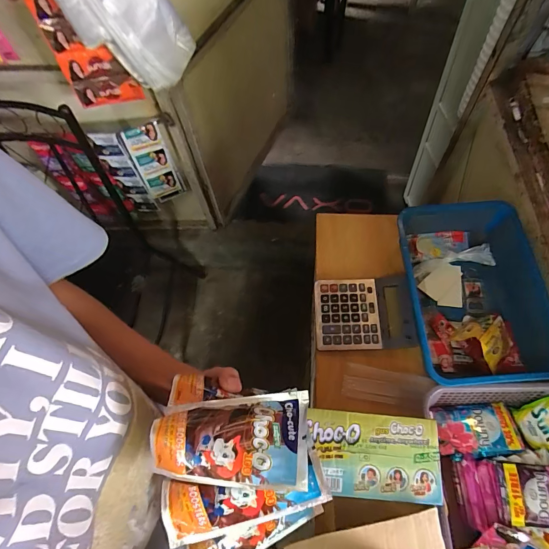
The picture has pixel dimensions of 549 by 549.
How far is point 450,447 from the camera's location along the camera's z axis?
1.660 ft

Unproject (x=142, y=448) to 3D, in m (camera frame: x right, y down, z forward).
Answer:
(-0.129, 0.175, 0.338)

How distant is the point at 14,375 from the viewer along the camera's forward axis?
0.770 ft

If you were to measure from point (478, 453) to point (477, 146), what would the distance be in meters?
0.788

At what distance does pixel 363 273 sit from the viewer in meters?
0.692

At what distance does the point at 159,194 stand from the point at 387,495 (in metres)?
1.009

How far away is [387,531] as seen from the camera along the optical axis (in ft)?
1.205

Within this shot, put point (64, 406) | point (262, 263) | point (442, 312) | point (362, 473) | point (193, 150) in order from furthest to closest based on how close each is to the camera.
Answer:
point (262, 263) → point (193, 150) → point (442, 312) → point (362, 473) → point (64, 406)

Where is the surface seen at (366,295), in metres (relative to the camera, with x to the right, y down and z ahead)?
(0.190, 0.044, 0.654)

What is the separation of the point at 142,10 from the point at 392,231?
643mm

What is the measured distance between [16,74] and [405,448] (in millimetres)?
1122

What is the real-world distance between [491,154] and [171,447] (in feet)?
3.342

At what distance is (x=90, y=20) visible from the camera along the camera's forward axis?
0.655 m

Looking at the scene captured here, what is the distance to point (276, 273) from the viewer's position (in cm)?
142.4

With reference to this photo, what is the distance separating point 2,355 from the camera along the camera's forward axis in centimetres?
22.8

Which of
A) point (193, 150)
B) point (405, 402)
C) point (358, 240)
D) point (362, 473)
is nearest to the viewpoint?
point (362, 473)

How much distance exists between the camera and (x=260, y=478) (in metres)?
0.269

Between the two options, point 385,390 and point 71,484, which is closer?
point 71,484

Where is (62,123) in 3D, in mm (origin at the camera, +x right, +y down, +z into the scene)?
(-466, -333, 824)

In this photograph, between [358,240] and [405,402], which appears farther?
[358,240]

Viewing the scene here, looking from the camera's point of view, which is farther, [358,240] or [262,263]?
[262,263]

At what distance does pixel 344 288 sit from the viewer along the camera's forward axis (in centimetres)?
66.1

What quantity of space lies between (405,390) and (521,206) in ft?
1.484
